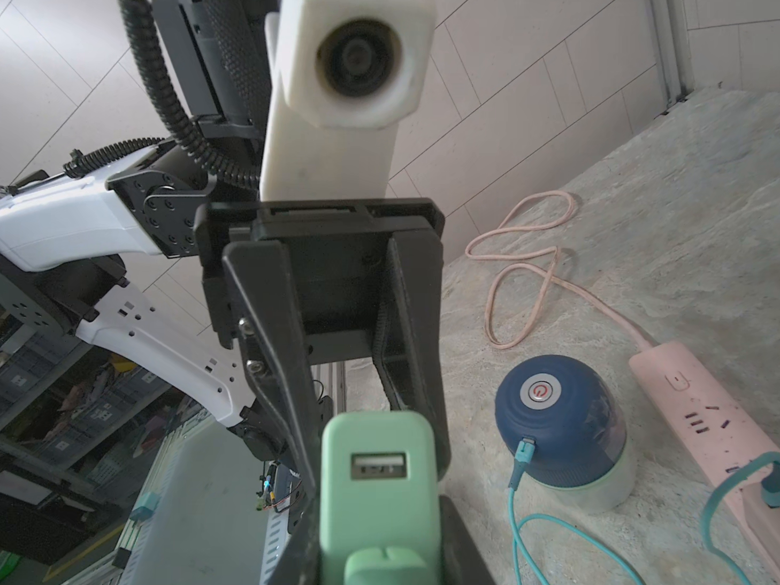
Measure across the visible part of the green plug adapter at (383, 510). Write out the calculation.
Real size ≈ 2.4 cm
Edges: (320, 511), (439, 510)
Size in pixels = √((439 − 320)² + (511 − 510)²) = 119 px
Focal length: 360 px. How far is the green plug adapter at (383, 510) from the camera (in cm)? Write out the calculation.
Distance = focal length × real size ÷ size in pixels = 360 × 2.4 ÷ 119 = 7.3 cm
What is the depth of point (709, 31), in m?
0.498
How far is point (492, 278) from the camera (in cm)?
58.2
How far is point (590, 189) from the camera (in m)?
0.576
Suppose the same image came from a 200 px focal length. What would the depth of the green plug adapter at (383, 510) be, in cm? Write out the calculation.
Distance = focal length × real size ÷ size in pixels = 200 × 2.4 ÷ 119 = 4.0 cm
